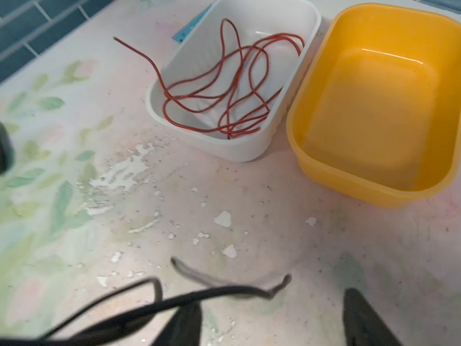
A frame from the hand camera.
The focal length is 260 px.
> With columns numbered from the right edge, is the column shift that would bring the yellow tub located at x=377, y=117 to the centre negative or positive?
positive
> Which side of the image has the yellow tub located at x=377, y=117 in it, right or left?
right
